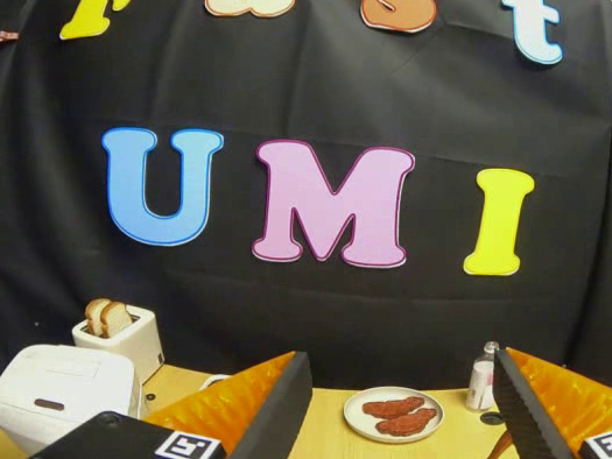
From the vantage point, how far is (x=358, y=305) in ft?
2.88

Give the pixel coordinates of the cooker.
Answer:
(64, 394)

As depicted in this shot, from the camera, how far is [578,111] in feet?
2.52

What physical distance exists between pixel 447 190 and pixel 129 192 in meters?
0.78

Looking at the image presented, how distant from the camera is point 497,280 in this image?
0.85 metres

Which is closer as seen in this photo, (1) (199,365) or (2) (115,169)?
(2) (115,169)

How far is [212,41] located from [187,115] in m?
0.22

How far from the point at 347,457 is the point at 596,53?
1.34 meters

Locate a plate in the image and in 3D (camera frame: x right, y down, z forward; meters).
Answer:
(392, 415), at (0.147, 0.437, 0.663)

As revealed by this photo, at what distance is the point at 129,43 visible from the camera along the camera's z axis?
794 mm

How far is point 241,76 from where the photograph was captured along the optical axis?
820 millimetres

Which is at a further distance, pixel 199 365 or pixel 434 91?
pixel 199 365

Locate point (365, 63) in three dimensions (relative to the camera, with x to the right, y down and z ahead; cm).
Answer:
(12.5, -44.7, 79.7)

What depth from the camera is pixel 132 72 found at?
0.81 m

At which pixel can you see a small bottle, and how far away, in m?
[483, 380], 0.627 m

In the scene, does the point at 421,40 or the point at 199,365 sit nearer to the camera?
the point at 421,40

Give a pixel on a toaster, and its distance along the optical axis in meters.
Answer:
[120,336], 0.692 meters

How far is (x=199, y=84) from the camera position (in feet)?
2.71

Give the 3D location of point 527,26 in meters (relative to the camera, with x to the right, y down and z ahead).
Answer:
(0.578, -0.637, 0.740)

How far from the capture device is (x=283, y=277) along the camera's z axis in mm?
883

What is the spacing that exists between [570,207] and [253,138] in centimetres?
84.8
